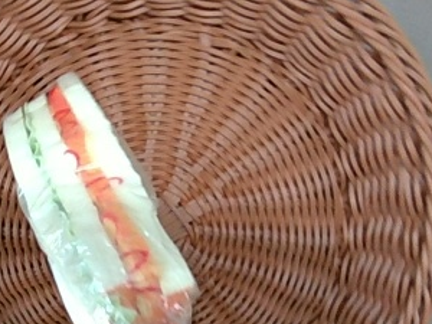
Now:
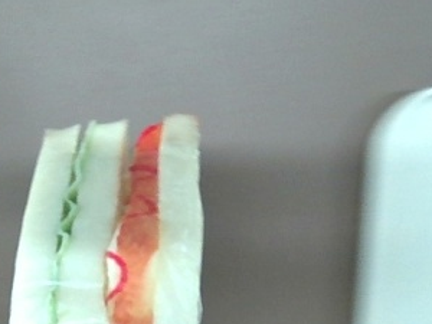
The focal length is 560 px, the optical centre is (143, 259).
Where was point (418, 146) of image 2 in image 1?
out of view
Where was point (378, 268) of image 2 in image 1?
out of view
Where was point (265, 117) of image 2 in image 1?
out of view
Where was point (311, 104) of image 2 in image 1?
out of view
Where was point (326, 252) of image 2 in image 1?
out of view
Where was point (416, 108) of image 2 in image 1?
out of view
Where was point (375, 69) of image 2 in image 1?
out of view
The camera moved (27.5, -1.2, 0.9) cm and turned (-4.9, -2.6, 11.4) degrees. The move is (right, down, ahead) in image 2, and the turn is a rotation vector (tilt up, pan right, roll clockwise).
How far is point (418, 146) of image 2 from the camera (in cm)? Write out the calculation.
Match in image 1: out of view, so can't triangulate
Depth ~ 29.7 cm
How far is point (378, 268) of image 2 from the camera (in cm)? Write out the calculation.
Match in image 1: out of view, so can't triangulate
Depth ~ 31.8 cm
